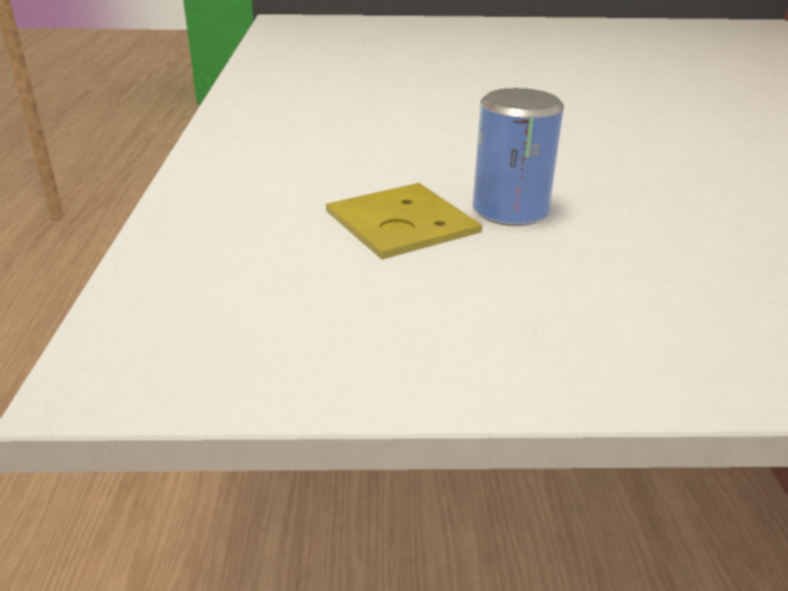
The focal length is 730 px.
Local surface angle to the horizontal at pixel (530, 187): 90 degrees
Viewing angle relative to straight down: 58 degrees
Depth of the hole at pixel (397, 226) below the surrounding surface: 0.4cm
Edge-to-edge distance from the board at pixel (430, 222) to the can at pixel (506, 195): 1.4cm
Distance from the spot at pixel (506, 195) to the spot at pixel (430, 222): 7.3cm
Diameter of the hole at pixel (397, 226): 3.2cm
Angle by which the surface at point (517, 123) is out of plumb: 0 degrees
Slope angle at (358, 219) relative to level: 0 degrees
